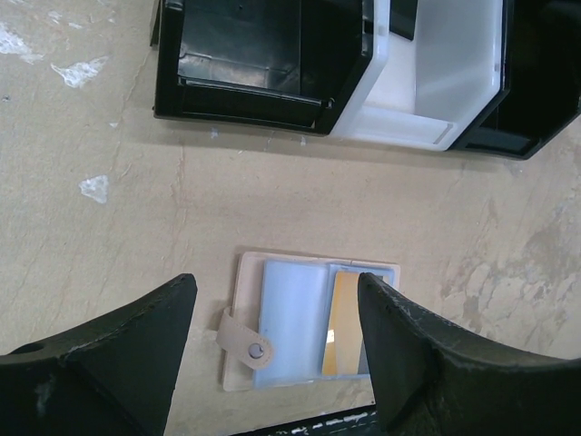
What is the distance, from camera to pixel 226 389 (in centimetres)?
26.1

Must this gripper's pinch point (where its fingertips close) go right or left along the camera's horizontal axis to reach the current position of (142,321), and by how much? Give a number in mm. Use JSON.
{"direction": "left", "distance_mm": 32}

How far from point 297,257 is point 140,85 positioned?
6.46 inches

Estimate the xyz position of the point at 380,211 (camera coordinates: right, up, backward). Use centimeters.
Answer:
(7.8, 0.9, -32.0)

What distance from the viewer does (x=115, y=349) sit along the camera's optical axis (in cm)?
7.9

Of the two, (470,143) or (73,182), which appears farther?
(470,143)

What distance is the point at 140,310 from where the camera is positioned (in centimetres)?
9.9

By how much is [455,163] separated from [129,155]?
0.30m

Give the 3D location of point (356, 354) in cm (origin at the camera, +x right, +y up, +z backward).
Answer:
(5.2, -11.4, -30.1)

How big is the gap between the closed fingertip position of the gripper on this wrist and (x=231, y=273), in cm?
12.0

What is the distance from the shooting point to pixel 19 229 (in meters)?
0.20

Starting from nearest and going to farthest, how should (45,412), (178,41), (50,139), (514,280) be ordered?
(45,412) → (178,41) → (50,139) → (514,280)

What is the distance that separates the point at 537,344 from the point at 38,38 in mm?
578

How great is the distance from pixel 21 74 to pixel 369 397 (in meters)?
0.36

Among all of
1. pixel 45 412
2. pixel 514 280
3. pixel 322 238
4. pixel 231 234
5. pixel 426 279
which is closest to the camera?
pixel 45 412

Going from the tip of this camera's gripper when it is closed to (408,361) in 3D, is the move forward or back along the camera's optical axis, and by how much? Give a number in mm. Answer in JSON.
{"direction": "back", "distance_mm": 63}

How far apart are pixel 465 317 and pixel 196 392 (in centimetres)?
28.4

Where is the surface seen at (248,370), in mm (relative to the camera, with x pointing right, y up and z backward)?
(-36, -114, -269)

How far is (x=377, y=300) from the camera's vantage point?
0.375 ft

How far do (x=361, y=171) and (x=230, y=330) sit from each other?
0.17 metres

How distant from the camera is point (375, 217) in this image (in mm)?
318

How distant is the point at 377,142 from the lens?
0.28 m

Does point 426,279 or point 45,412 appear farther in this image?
point 426,279

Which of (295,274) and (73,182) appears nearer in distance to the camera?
(73,182)

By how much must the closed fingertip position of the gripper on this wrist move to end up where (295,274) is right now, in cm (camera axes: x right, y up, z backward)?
(0.9, -1.6, -12.3)

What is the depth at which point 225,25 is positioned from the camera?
247 mm

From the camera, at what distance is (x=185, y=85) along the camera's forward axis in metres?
0.19
